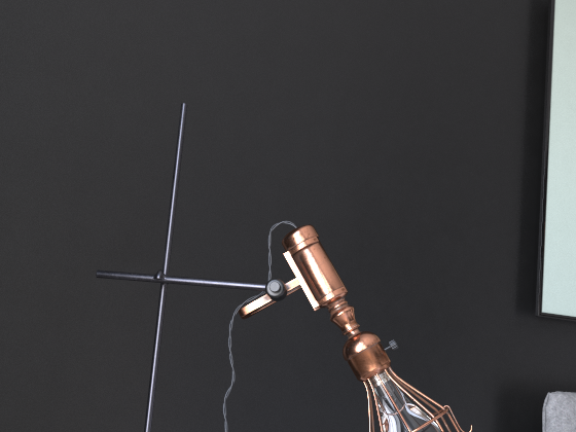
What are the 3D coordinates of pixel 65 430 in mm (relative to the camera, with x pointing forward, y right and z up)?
(2199, -537, -517)

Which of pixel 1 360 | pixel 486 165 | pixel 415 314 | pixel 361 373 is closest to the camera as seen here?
pixel 361 373

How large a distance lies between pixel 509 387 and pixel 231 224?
3.27ft

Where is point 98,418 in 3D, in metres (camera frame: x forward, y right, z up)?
(2.23, -0.46, -0.50)

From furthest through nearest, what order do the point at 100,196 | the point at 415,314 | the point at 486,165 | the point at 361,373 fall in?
the point at 486,165, the point at 415,314, the point at 100,196, the point at 361,373

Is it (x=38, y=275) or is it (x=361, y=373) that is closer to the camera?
(x=361, y=373)

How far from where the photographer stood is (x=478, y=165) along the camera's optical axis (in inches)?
110

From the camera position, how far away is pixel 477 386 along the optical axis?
2681 mm

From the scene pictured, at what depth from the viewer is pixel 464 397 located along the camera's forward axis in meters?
2.66

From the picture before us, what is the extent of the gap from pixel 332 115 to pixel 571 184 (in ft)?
2.71

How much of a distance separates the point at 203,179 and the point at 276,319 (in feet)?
1.39

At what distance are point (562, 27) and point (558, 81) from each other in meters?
0.19

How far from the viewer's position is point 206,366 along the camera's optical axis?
7.74 feet

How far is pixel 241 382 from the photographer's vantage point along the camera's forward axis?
2393 mm

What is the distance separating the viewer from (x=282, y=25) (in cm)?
258

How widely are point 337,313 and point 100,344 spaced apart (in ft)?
2.61

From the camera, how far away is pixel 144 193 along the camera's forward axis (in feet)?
7.73

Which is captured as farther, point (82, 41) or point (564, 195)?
point (564, 195)

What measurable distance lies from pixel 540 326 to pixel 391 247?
571mm

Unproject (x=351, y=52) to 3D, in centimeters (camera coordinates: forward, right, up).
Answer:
(266, 18, 47)

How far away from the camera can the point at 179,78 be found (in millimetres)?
2438

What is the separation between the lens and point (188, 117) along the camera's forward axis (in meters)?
2.43

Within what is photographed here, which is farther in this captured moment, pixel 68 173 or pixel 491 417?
pixel 491 417
